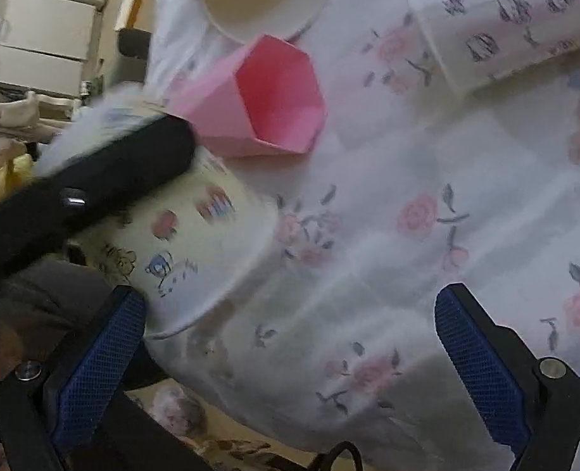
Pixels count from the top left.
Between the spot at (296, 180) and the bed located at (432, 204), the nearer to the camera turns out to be the bed located at (432, 204).
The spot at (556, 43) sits 105 millimetres from the camera.
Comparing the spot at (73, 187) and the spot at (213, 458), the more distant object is the spot at (213, 458).
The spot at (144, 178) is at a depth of 99 millimetres.
